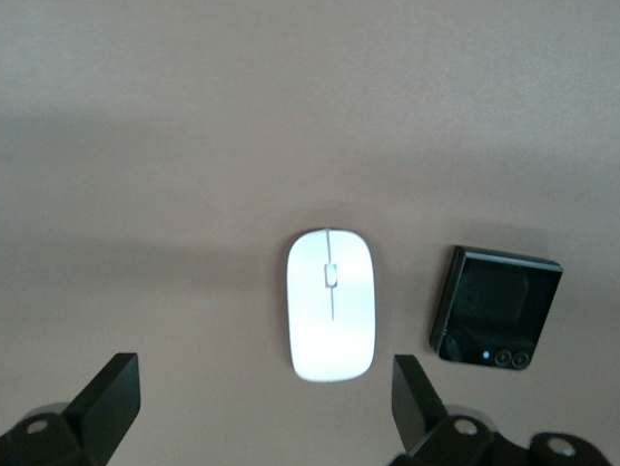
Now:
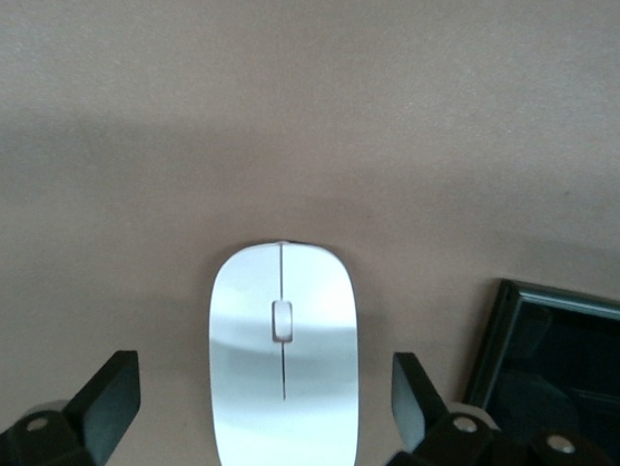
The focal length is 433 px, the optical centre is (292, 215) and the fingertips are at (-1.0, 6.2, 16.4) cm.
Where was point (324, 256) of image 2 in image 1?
[353, 236]
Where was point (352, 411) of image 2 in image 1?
[371, 327]
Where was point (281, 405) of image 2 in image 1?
[330, 323]
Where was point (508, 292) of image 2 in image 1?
[458, 253]
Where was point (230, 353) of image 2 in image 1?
[301, 295]
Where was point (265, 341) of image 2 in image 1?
[321, 288]
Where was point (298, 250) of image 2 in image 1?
[338, 234]
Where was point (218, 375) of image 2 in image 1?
[294, 307]
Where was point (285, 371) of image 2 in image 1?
[333, 304]
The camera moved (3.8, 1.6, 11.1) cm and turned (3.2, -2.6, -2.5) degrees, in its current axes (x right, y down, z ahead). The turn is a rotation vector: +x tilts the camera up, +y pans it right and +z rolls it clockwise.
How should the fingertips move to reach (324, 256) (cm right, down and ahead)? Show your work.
In image 1: (353, 236)
Lens distortion: small
With the camera's turn undone = (353, 236) rotated by (-3.2, 2.6, 2.5) degrees = (372, 264)
Disparity in x = 372 - 324 = 48 px
Pixels from centre = 372 - 292 = 80 px
Depth = (focal length * move right - pixels from centre * move ahead) / disparity = (433 * 3.8 - 80 * 11.1) / 48 = (1645.4 - 888) / 48 = 757.4 / 48 = 15.8 cm
Right of the camera = (x - centre x) * depth / focal length = (324 - 292) * 15.8 / 433 = 1.2 cm
Down from the camera = (y - centre y) * depth / focal length = (256 - 215) * 15.8 / 433 = 1.5 cm
Offset = (right, down, depth) - fingertips = (1.2, 1.5, 15.8) - (-1.0, 6.2, 16.4) = (2.2, -4.7, -0.6) cm
Would closing now pinch that exact spot? no
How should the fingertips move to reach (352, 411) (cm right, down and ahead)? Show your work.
In image 1: (371, 327)
Lens distortion: small
With the camera's turn undone = (371, 327) rotated by (-3.2, 2.6, 2.5) degrees = (387, 358)
Disparity in y = 358 - 411 = -53 px
Pixels from centre = 358 - 215 = 143 px
Depth = (focal length * move down - pixels from centre * move ahead) / disparity = (433 * 1.6 - 143 * 11.1) / (-53) = (692.8 - 1587.3) / (-53) = -894.5 / (-53) = 16.9 cm
Right of the camera = (x - centre x) * depth / focal length = (352 - 292) * 16.9 / 433 = 2.3 cm
Down from the camera = (y - centre y) * depth / focal length = (411 - 215) * 16.9 / 433 = 7.6 cm
Offset = (right, down, depth) - fingertips = (2.3, 7.6, 16.9) - (-1.0, 6.2, 16.4) = (3.3, 1.4, 0.5) cm
Would closing now pinch that exact spot? maybe
